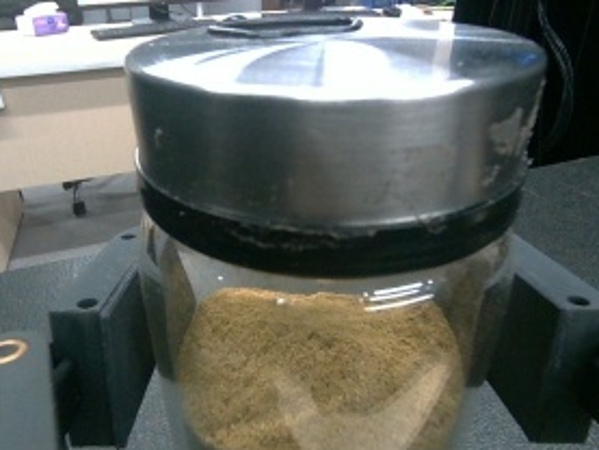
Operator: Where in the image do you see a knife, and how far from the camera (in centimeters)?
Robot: I don't see a knife.
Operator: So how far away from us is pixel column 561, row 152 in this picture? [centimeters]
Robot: 139.9 cm.
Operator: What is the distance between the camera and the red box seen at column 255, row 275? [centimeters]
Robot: The camera can't see the red box from here.
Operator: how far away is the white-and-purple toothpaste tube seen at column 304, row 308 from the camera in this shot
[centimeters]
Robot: I don't see a white-and-purple toothpaste tube.
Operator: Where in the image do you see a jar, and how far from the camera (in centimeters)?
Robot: column 323, row 282, 5.8 cm
